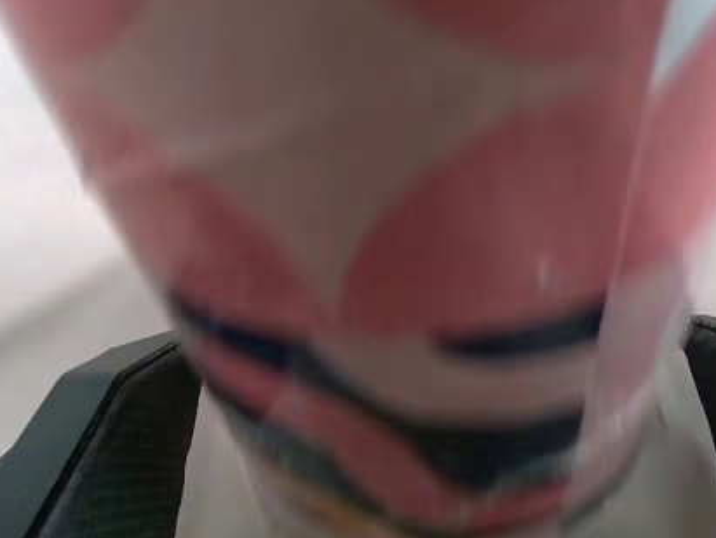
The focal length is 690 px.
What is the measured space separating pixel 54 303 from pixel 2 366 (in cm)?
1.4

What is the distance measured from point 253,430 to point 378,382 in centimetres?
2.3

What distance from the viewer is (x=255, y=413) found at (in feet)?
0.259

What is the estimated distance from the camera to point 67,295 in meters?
0.127

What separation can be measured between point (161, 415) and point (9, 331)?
0.061 m

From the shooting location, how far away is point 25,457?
6.6 centimetres

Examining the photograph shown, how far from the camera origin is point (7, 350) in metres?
0.122

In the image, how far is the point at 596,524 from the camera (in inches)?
3.40

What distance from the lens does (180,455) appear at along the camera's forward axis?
0.081m

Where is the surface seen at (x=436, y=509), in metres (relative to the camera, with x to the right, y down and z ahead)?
(0.009, 0.028, 0.078)

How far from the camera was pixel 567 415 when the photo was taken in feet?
0.254

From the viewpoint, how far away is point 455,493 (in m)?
0.076

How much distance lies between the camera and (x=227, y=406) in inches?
3.26

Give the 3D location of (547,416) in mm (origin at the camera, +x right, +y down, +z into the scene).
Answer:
(21, 17, 75)

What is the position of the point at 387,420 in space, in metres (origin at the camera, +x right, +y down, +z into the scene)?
(0.003, 0.015, 0.068)

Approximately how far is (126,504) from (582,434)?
0.053 metres

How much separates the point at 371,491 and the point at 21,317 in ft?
0.265
